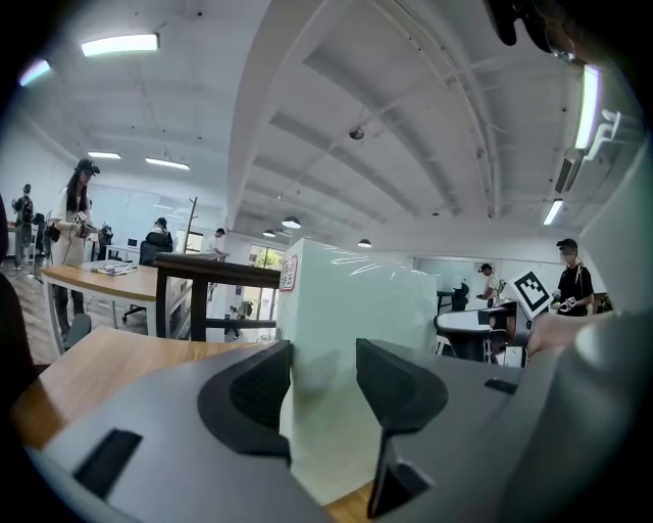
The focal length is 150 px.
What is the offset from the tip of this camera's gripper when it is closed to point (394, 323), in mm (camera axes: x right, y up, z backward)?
(47, 5, -4)

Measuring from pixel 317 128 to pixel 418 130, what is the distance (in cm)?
192.3

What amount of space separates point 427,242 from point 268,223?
7039 millimetres

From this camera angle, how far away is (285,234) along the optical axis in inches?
285.52

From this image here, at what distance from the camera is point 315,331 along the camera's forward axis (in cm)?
9.6

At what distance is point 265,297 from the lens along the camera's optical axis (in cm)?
811.9

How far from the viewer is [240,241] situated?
22.820 ft

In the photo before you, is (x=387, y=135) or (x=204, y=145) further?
(x=204, y=145)

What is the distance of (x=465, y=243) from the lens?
13.670 feet

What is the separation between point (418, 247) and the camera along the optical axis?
5.437 m

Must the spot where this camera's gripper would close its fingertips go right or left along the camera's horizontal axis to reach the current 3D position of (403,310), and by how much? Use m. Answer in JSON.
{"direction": "right", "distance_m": 0.057}

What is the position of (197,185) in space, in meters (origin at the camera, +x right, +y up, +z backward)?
(-3.977, 2.409, -3.680)

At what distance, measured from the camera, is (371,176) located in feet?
12.497

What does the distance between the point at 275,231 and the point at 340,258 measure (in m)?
7.669

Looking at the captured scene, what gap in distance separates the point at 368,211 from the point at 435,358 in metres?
6.480

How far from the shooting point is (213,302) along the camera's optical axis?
2.460m

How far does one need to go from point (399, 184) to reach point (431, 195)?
112.3 cm

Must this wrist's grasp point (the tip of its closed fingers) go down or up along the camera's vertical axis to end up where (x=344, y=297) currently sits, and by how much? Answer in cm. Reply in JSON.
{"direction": "up", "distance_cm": 2.9}

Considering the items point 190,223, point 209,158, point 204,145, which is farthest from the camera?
point 209,158

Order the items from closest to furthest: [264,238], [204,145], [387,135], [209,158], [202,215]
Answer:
[387,135], [204,145], [209,158], [202,215], [264,238]

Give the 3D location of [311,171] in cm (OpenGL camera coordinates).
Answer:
(-40.1, 263.0, -403.3)

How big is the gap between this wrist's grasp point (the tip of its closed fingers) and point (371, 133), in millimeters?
3466

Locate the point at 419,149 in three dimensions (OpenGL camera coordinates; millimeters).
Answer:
(1908, 2301, -2433)

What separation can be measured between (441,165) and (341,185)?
2.864 m

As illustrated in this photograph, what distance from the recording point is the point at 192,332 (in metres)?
0.463

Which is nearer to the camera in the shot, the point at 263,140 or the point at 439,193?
the point at 263,140

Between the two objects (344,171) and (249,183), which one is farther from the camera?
(249,183)
